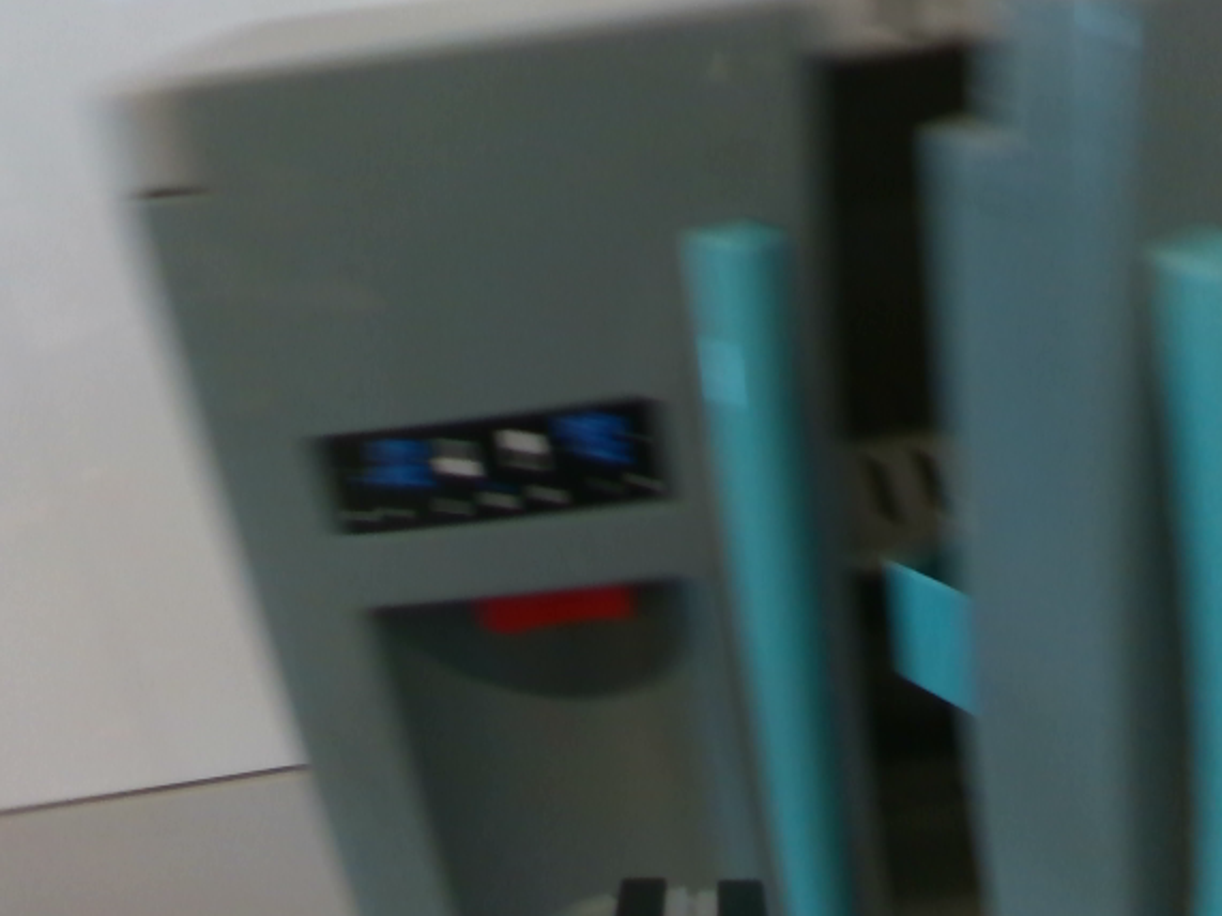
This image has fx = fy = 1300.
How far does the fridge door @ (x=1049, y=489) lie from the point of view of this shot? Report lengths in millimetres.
270 mm.

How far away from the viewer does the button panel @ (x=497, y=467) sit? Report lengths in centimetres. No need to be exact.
34 cm.

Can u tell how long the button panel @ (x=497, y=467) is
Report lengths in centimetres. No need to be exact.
9 cm.

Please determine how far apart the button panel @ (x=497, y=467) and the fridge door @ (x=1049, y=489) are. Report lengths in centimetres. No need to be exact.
14 cm.

